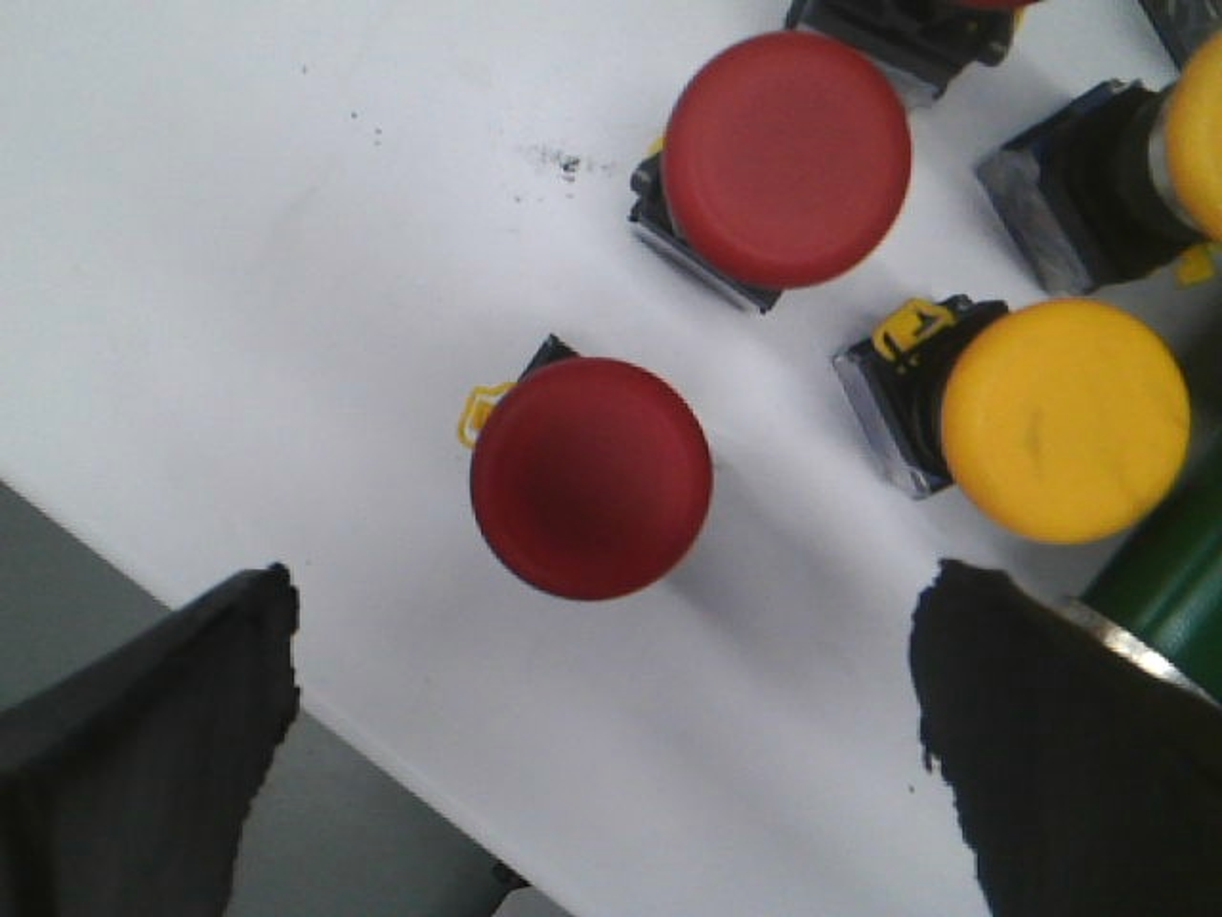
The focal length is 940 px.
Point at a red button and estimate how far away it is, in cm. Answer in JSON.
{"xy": [592, 478], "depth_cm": 14.7}
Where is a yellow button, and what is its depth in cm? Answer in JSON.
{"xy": [1060, 417], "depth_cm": 14.7}
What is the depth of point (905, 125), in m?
0.145
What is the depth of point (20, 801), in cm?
6.3
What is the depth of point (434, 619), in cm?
22.4
